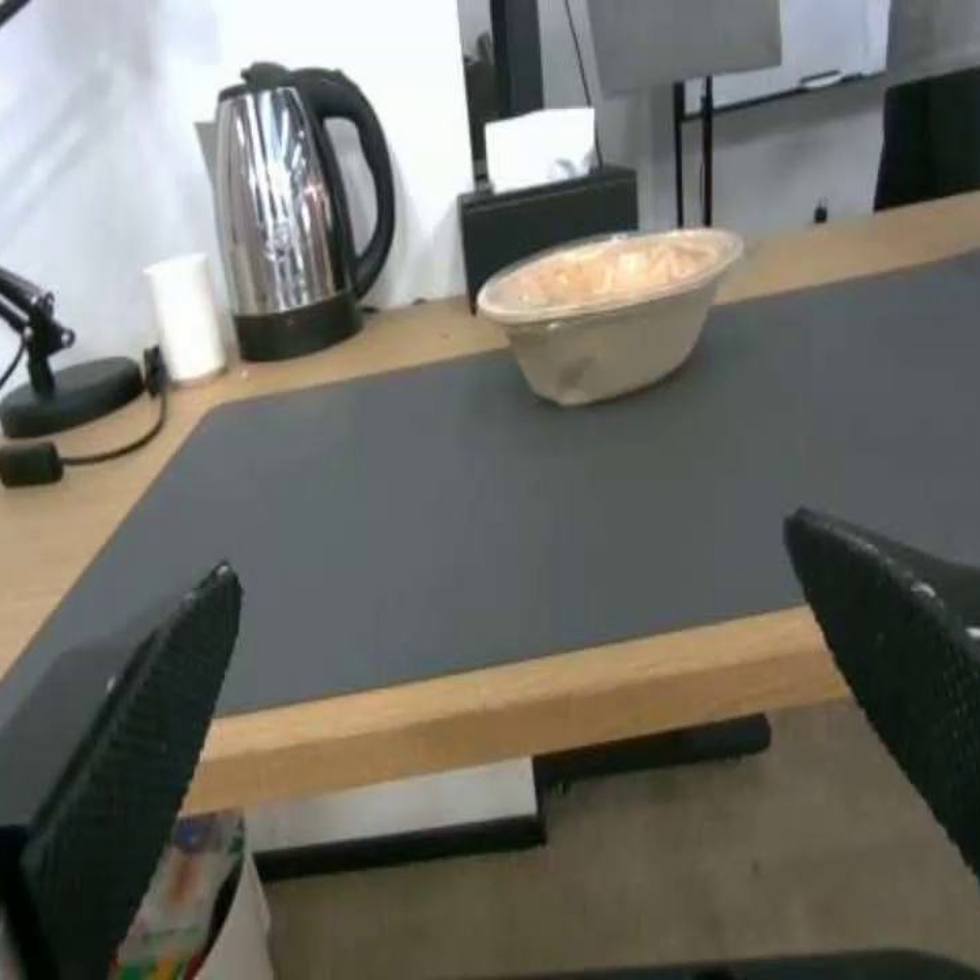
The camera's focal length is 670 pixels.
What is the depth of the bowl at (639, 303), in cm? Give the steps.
True size ≈ 15.2 cm
Endpoints: (510, 347), (727, 275)
Apparent size = √((727 - 510)² + (347 - 275)²) = 229 px
Depth = focal length · true size / apparent size = 670 · 15.2 / 229 = 44.5 cm
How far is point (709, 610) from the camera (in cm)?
27.2
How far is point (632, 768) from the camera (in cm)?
137.5
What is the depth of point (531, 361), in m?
0.470
